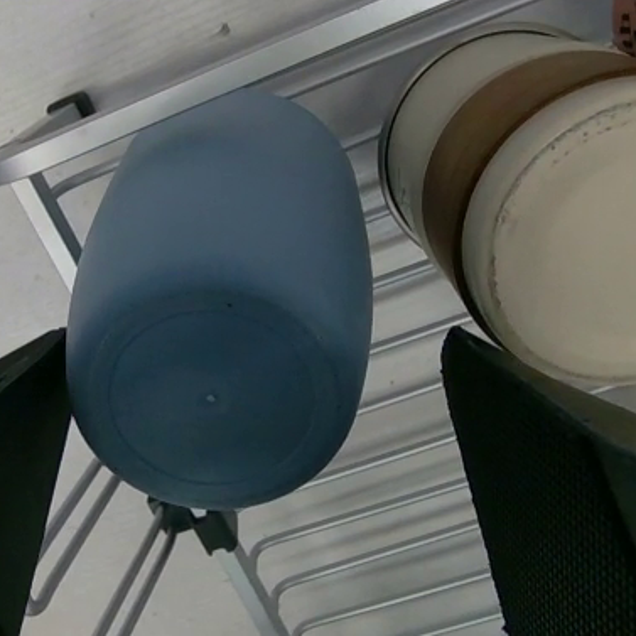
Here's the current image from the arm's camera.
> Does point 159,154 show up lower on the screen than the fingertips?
no
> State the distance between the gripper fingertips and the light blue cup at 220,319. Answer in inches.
1.5
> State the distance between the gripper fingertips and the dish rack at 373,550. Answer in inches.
9.1
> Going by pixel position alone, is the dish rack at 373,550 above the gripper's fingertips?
no
